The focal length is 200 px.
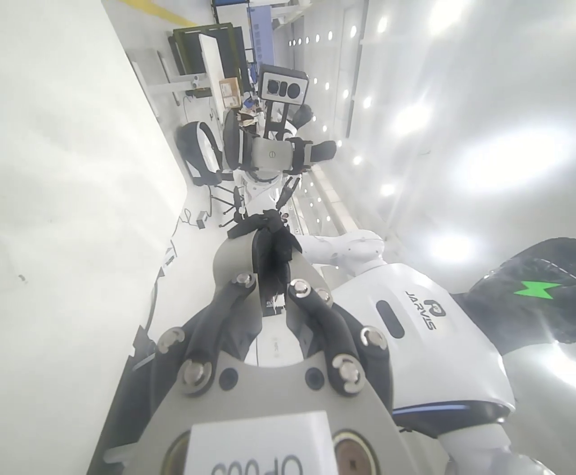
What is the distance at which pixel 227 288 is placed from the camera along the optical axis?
90 mm

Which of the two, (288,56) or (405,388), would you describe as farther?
(288,56)

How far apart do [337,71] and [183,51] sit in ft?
16.157

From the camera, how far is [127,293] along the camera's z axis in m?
0.374

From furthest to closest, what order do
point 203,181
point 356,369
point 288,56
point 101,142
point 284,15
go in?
point 288,56 → point 284,15 → point 203,181 → point 101,142 → point 356,369

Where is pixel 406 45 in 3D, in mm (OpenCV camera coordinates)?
(2474, -3655, 3845)

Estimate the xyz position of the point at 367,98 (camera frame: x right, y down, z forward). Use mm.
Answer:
(2220, -3380, 4928)

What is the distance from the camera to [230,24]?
2.289 meters

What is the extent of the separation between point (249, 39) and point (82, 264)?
6.311 m

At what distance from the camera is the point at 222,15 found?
14.334ft

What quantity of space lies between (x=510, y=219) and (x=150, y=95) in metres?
5.017

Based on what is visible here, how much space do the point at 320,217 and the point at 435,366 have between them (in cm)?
583.3

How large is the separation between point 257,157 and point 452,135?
4.783 m

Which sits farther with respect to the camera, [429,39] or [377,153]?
[377,153]

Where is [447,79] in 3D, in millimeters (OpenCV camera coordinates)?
(2869, -2642, 3386)

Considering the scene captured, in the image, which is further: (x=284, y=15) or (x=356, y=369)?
(x=284, y=15)

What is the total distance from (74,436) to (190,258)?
79.61 inches

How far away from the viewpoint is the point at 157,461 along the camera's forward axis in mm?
47

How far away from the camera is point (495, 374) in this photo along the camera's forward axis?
0.323 metres

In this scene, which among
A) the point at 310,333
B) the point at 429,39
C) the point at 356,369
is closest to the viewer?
the point at 356,369

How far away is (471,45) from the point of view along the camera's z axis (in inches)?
119.20

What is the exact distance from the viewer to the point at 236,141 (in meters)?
0.230

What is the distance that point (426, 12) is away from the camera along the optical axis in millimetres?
3430
